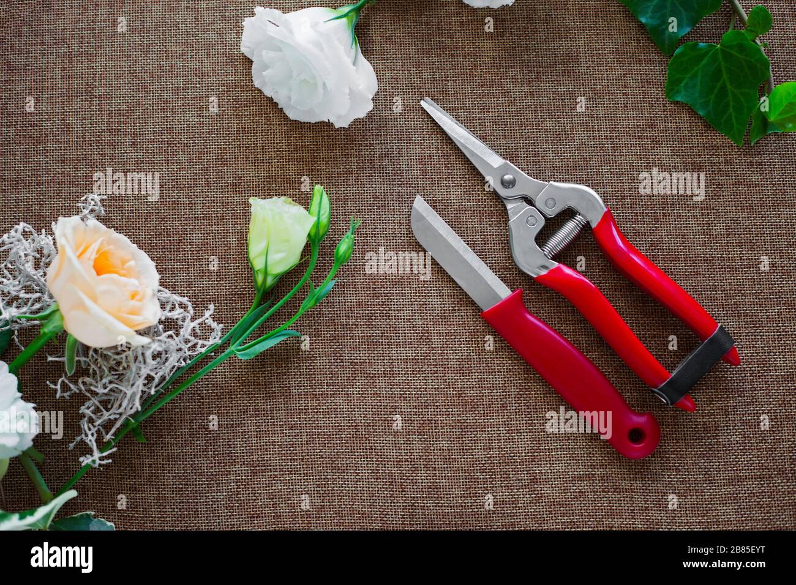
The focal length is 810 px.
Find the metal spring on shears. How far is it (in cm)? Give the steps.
Pixel: (564, 236)
Edge pixels: (544, 254), (584, 217)
Apparent size = √((584 - 544)² + (254 - 217)²) = 54 px
Real size ≈ 2.6 cm
Depth = focal length · real size / apparent size = 810 · 2.6 / 54 = 39.0 cm
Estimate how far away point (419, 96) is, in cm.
41.0
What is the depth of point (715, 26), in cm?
41.2
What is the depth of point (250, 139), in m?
0.408
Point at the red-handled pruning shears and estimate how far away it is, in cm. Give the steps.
Pixel: (578, 286)
Edge pixels: (422, 100), (702, 375)
Apparent size = √((702 - 422)² + (375 - 100)²) = 392 px
Real size ≈ 18.7 cm
Depth = focal length · real size / apparent size = 810 · 18.7 / 392 = 38.6 cm
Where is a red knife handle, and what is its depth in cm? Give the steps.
Pixel: (573, 376)
Edge pixels: (495, 305), (654, 450)
Apparent size = √((654 - 495)² + (450 - 305)²) = 215 px
Real size ≈ 10.3 cm
Depth = focal length · real size / apparent size = 810 · 10.3 / 215 = 38.8 cm
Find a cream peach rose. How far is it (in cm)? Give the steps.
Pixel: (103, 283)
Edge pixels: (66, 218), (135, 344)
Apparent size = √((135 - 66)² + (344 - 218)²) = 144 px
Real size ≈ 5.7 cm
Depth = focal length · real size / apparent size = 810 · 5.7 / 144 = 32.1 cm
